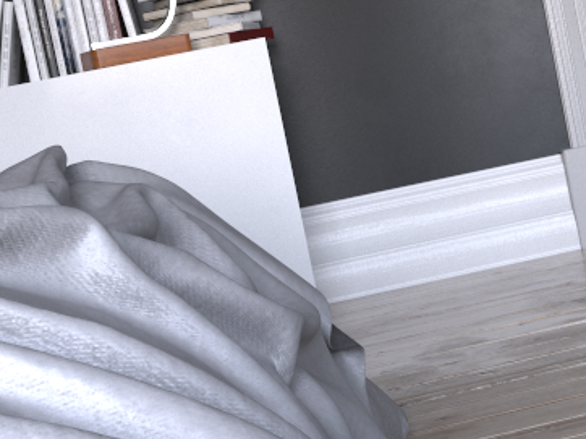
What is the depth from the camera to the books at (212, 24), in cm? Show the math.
Opposite edges: (173, 27), (262, 18)
Real size parallel to the image plane ≈ 27.3 cm
Size in the image = sqrt((262 - 173)^2 + (27 - 18)^2) = 89 px
Focal length ≈ 1440 px
Depth = focal length * real size / size in the image = 1440 * 27.3 / 89 = 441.7 cm
